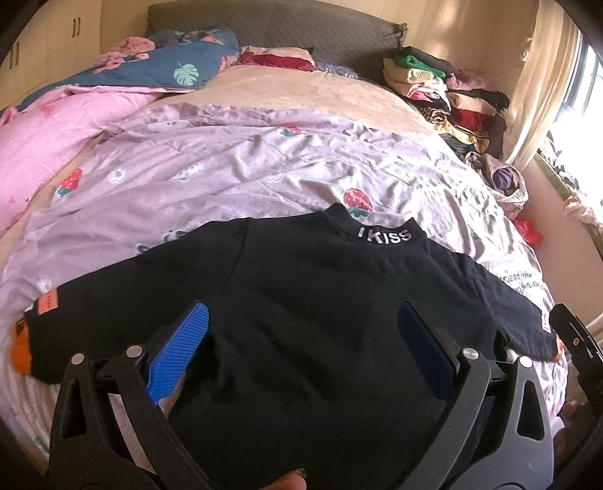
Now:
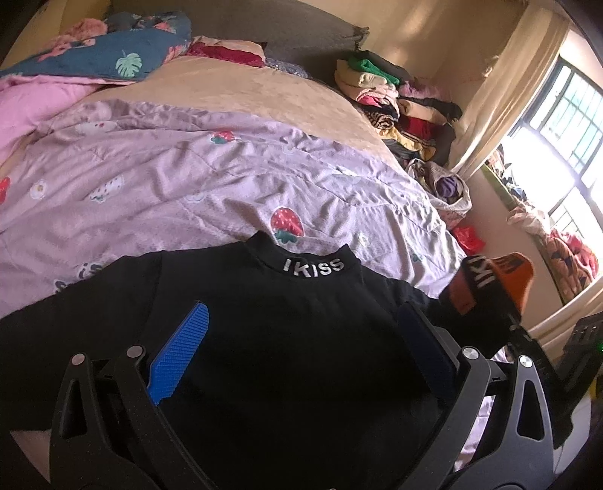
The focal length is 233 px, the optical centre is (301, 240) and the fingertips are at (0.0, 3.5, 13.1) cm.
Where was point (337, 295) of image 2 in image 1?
[407, 261]
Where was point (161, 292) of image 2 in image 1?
[248, 250]
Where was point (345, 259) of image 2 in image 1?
[412, 229]
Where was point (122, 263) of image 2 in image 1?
[210, 227]
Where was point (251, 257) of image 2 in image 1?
[329, 223]
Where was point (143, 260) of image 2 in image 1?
[230, 225]
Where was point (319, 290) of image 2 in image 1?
[390, 255]
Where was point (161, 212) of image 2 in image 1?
[243, 189]
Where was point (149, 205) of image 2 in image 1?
[231, 184]
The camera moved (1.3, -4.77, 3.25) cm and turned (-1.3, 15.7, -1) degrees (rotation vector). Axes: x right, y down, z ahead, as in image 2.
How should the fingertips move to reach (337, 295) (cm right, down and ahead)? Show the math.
Same point in image 1: (407, 261)
Lens distortion: small
Corrected for the turn = (407, 261) rotated by (1.3, -15.7, 1) degrees = (337, 255)
Disparity in y = 255 - 295 = -40 px
Pixels from centre = 255 - 240 = 15 px
Depth = (focal length * move down - pixels from centre * move ahead) / disparity = (233 * (-4.77) - 15 * 3.25) / (-40) = (-1111.41 - 48.75) / (-40) = -1160.16 / (-40) = 29.0 cm
Right of the camera: about 4.7 cm
Down from the camera: about 7.1 cm
Offset = (right, down, depth) - fingertips = (4.7, 7.1, 29.0) - (0.0, 3.5, 13.1) = (4.7, 3.6, 15.9) cm
Between the fingers? no
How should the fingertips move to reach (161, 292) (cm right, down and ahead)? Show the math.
Same point in image 1: (248, 250)
Lens distortion: too large to triangulate
Depth: about 19.6 cm
Right of the camera: about -13.8 cm
Down from the camera: about 5.2 cm
Offset = (right, down, depth) - fingertips = (-13.8, 5.2, 19.6) - (0.0, 3.5, 13.1) = (-13.8, 1.7, 6.5) cm
Between the fingers? no
